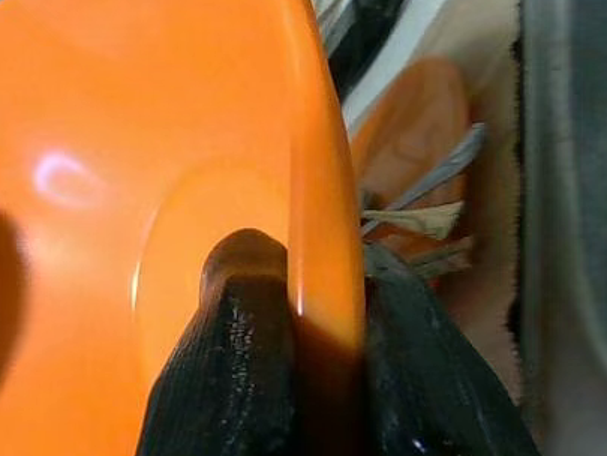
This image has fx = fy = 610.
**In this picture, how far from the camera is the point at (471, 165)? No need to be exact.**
28 cm.

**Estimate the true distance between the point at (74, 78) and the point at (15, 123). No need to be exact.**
3 cm.

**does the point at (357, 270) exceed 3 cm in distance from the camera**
Yes.

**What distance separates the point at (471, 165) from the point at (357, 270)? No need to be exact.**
22 cm.

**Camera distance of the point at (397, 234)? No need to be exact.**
31 cm.

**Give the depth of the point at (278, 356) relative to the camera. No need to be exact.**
6 cm.

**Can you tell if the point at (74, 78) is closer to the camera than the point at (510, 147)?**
Yes.

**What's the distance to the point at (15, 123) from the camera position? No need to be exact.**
20 cm.

